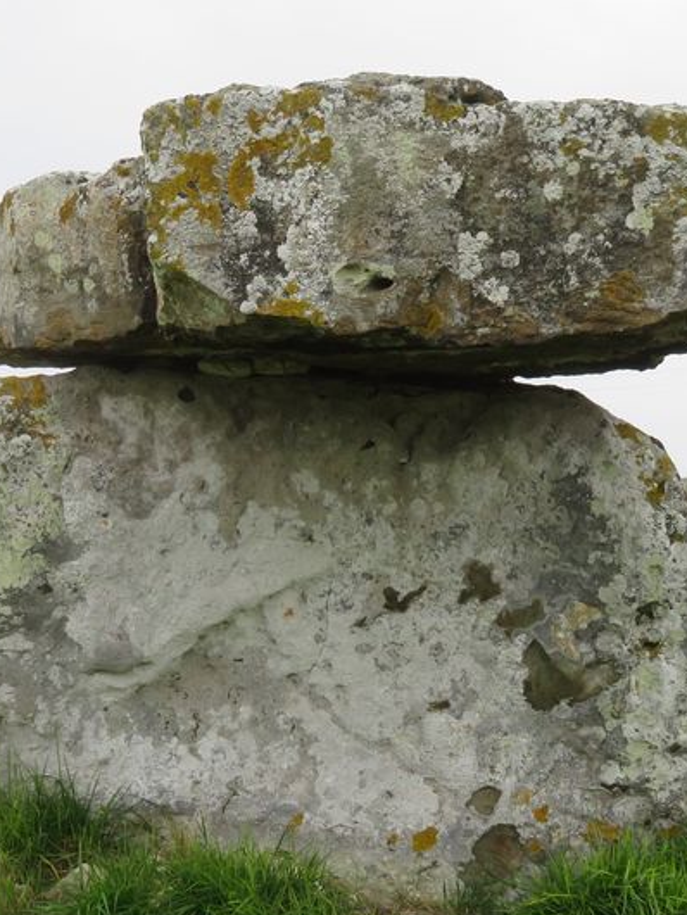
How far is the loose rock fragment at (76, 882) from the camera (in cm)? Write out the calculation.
Opposite edges: (48, 901), (96, 865)
Actual span ≈ 22.9 cm
Span in pixels = sqrt((96 - 48)^2 + (901 - 865)^2) = 60 px
Focal length ≈ 1090 px
Distance = focal length * actual span / span in pixels = 1090 * 22.9 / 60 = 416.0 cm
